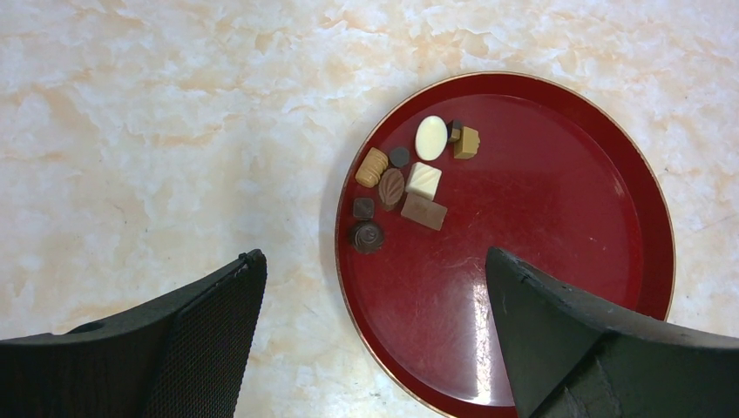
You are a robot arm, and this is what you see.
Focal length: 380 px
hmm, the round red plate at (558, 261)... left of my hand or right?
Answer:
Right.
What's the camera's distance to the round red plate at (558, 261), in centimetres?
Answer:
Around 34.3 cm.
